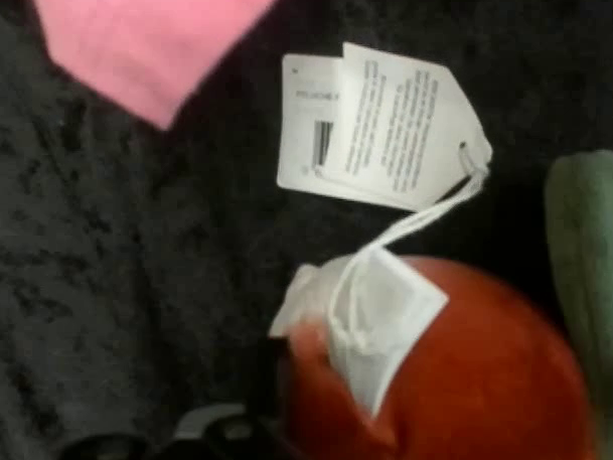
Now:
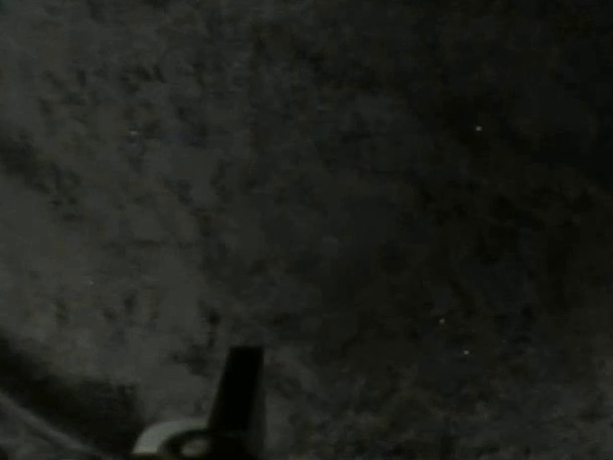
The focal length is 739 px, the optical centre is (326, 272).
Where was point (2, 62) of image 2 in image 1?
out of view
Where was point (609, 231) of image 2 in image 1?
out of view
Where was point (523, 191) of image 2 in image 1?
out of view
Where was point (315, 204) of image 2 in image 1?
out of view
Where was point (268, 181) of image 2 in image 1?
out of view
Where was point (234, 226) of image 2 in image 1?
out of view
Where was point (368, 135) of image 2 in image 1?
out of view
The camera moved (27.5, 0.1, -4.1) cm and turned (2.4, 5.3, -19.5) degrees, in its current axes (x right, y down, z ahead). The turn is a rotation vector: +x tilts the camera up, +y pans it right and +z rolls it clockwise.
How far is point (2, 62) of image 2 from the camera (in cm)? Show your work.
Match in image 1: out of view, so can't triangulate
Depth ~ 22.2 cm
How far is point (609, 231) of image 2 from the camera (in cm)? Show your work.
Match in image 1: out of view, so can't triangulate
Depth ~ 24.1 cm
